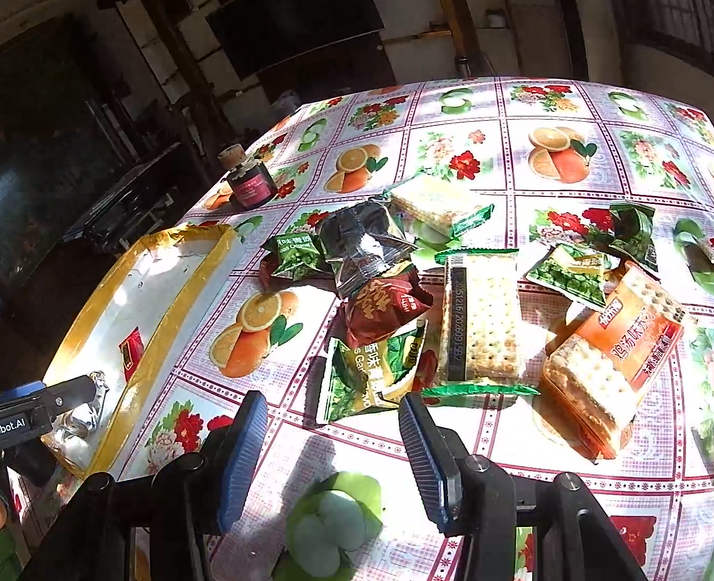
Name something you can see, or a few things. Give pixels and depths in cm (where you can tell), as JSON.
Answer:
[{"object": "brown packet", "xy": [382, 301], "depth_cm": 19.6}, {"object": "green pea packet", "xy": [369, 377], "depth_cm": 16.7}, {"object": "orange cracker pack", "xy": [614, 361]}]

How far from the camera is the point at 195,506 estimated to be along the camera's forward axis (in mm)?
58

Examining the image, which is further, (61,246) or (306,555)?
(61,246)

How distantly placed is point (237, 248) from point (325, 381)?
22.0cm

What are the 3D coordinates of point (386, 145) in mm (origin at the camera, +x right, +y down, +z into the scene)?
(40, -187, 394)

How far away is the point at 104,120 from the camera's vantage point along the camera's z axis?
2.28 metres

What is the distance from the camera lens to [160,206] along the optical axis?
5.520 ft

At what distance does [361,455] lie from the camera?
0.16m

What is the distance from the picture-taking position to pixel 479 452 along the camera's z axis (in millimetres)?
146

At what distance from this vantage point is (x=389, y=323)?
0.20 meters

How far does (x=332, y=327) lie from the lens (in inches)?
9.35

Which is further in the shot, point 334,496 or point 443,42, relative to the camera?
point 443,42

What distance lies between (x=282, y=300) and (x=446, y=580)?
239 mm

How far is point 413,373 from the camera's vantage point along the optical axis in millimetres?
166

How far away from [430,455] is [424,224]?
235 mm

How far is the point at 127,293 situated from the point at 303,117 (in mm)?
453

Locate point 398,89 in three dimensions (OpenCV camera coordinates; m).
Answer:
(0.076, -0.344, 0.483)

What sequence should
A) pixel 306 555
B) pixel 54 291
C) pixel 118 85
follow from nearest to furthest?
pixel 306 555, pixel 54 291, pixel 118 85
